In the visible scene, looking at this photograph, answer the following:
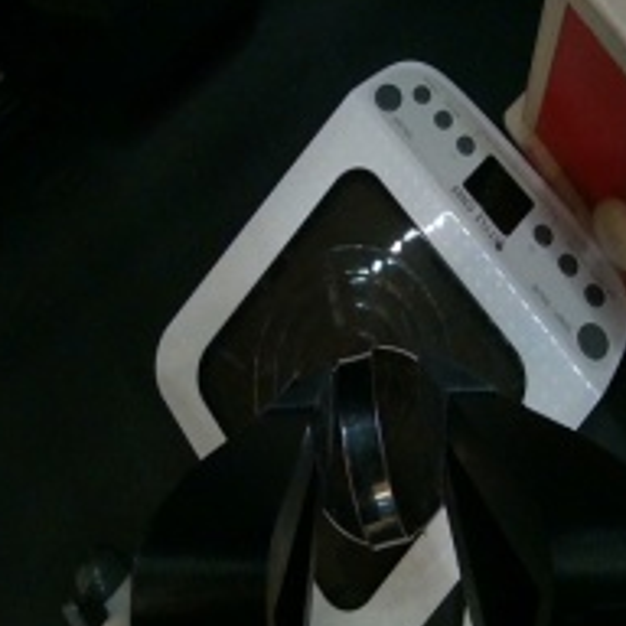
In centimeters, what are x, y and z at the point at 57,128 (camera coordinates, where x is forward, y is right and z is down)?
(41.7, -20.1, -10.9)

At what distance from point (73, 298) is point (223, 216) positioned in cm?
11.9

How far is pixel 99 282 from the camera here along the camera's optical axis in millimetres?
371

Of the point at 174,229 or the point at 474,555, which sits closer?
the point at 474,555

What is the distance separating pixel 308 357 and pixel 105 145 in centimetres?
21.2

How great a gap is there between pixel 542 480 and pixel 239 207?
29.3 centimetres

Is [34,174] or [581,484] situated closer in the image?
[581,484]

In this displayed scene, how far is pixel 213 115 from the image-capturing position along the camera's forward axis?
1.224ft

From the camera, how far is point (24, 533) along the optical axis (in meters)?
0.34

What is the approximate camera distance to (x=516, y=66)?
1.021ft

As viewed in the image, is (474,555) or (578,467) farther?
(474,555)

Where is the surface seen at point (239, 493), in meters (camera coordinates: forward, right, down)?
(0.084, -0.012, 0.022)

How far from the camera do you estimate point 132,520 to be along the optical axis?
0.32 m

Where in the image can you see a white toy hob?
(484, 184)

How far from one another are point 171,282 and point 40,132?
0.547 feet

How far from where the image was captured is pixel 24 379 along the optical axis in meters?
0.37

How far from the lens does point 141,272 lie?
362mm

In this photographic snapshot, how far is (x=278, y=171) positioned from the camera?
0.35m
